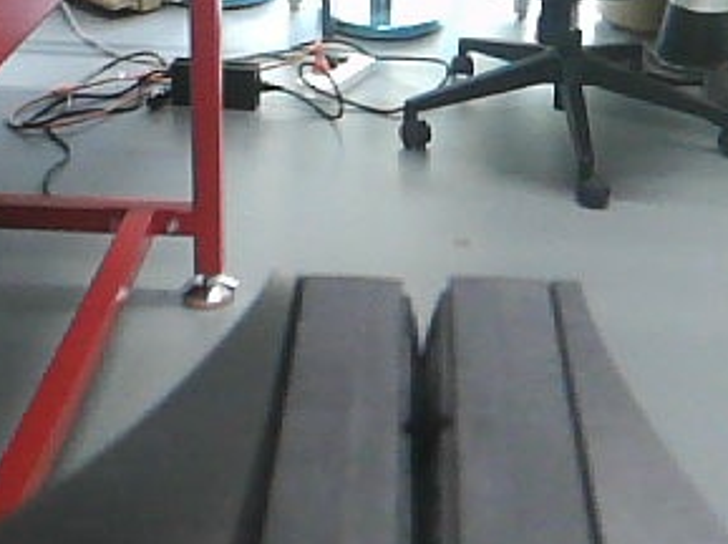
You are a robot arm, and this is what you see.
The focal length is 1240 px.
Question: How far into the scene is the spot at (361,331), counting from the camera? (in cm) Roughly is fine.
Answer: It's about 11 cm away.

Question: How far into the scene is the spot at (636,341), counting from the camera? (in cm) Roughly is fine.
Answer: It's about 174 cm away.

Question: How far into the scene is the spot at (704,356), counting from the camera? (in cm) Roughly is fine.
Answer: It's about 171 cm away.

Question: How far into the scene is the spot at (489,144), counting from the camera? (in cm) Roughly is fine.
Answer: It's about 227 cm away.

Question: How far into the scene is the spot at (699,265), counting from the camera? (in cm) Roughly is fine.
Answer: It's about 192 cm away.

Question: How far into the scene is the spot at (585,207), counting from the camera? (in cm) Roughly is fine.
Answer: It's about 207 cm away.

